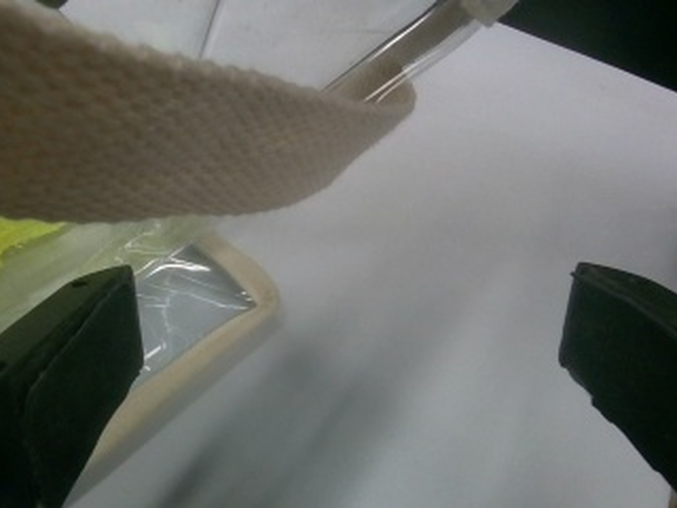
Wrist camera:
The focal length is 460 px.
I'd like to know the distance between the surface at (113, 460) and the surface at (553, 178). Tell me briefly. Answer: Just about 0.30 m.
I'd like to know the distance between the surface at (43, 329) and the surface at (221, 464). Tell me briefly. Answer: Just about 0.09 m.
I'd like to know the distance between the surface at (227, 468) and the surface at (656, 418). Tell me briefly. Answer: Just about 0.11 m.
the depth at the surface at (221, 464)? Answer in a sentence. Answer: Its depth is about 0.14 m.
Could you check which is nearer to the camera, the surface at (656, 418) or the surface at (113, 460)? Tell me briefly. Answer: The surface at (656, 418), by the look of it.
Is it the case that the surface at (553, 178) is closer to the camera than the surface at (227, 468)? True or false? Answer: false
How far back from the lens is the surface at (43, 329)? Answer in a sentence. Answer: It's 0.06 m away.
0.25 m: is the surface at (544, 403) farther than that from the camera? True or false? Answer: false
